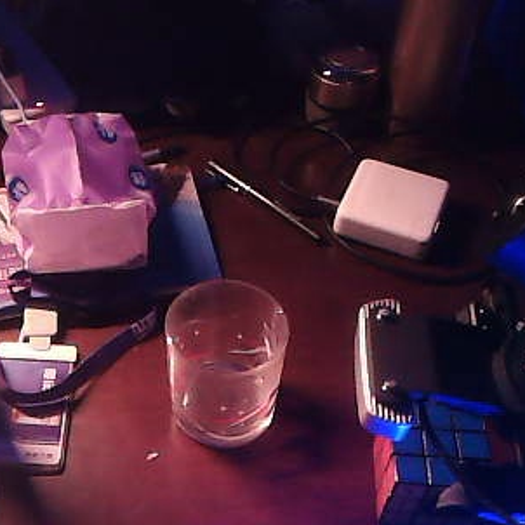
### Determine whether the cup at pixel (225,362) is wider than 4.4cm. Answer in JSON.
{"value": true}

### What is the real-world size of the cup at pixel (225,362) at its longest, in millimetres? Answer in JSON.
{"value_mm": 117}

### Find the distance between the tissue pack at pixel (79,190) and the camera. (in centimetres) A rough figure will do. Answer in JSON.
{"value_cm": 59}

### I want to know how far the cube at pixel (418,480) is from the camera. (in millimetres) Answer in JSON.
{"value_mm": 454}

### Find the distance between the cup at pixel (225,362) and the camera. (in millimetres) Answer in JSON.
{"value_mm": 534}

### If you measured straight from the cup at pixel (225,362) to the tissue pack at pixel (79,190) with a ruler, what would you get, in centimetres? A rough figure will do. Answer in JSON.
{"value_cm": 17}

